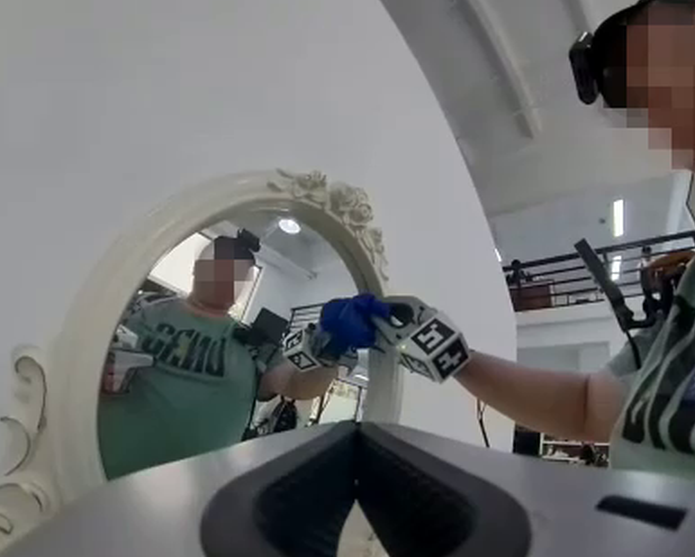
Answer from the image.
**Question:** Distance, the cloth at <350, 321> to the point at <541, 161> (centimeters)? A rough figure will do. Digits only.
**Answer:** 555

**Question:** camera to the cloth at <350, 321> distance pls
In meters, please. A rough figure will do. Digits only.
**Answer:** 0.47

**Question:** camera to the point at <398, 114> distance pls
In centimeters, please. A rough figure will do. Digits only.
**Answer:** 81

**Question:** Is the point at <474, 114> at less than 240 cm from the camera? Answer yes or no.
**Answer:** no

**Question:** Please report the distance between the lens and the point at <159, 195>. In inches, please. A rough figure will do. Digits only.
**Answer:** 11

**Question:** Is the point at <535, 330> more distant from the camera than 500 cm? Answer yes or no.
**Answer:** no

